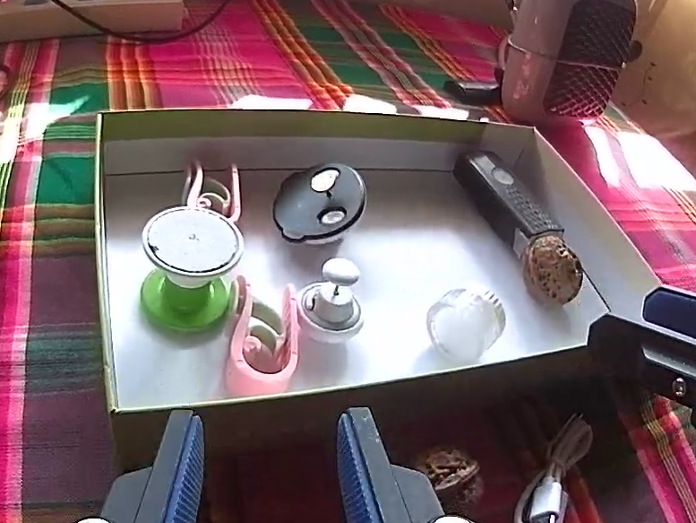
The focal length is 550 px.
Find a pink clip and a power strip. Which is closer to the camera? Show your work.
Pink clip: at (265, 337), depth ~ 18.5 cm
Power strip: at (135, 1), depth ~ 36.1 cm
Comparison: 18.5 < 36.1
Closer: pink clip
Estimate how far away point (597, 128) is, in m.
0.413
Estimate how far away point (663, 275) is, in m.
0.279
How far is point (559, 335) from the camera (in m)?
0.228
